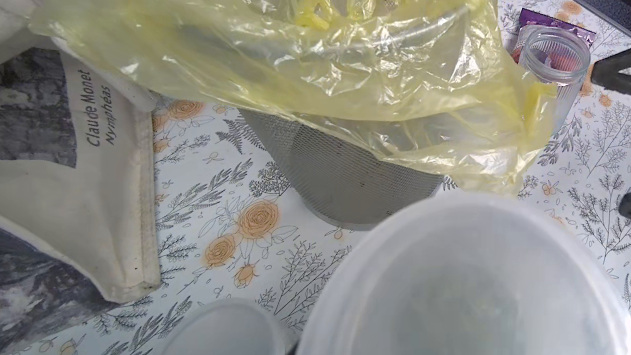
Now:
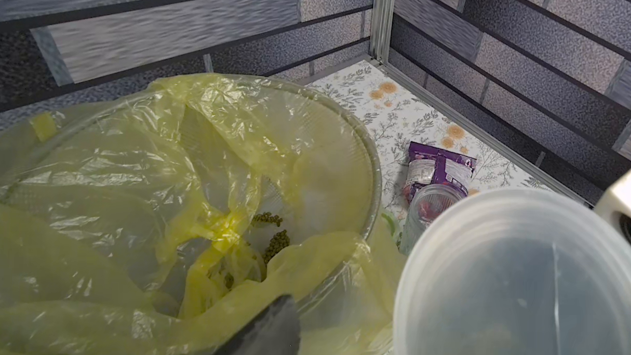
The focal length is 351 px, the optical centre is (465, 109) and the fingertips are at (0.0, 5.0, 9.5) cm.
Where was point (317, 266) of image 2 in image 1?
[435, 4]
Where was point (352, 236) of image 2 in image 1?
out of view
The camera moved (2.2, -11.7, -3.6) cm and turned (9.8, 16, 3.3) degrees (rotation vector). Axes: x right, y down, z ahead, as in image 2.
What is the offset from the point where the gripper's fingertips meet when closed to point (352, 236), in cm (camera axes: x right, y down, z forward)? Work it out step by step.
Same point in image 1: out of view, so can't triangulate
Depth by eye ≈ 24.8 cm
Right of the camera ≈ -8.0 cm
Down from the camera ≈ 8.4 cm
Offset = (right, down, depth) − fingertips = (-8.0, 8.4, 24.8) − (0.0, 5.0, 9.5) = (-8.0, 3.4, 15.3) cm
Between the fingers? no
